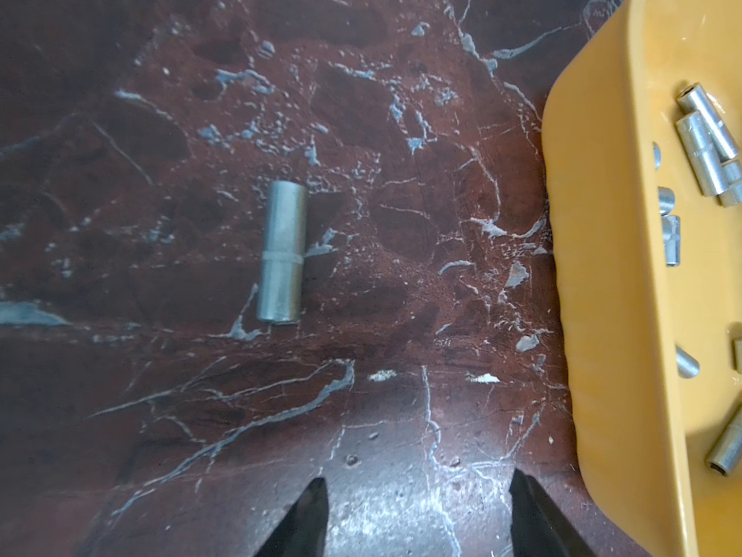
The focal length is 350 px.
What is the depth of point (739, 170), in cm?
20.0
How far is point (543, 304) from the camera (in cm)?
17.5
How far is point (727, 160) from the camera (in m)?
0.205
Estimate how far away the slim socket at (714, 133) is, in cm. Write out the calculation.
Actual span ≈ 4.8 cm
Edge pixels: (686, 88), (730, 159)
Span in pixels = sqrt((730 - 686)^2 + (159 - 88)^2) = 84 px
Depth = focal length * actual span / span in pixels = 350 * 4.8 / 84 = 20.0 cm
